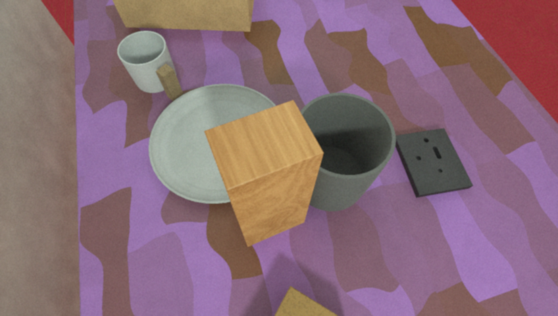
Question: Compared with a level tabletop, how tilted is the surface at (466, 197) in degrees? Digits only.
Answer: 0

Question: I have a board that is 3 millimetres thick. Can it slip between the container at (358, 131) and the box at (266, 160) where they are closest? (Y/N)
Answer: Y

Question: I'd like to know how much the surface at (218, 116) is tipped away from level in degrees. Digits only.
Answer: 0

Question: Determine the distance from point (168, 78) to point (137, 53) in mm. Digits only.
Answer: 85

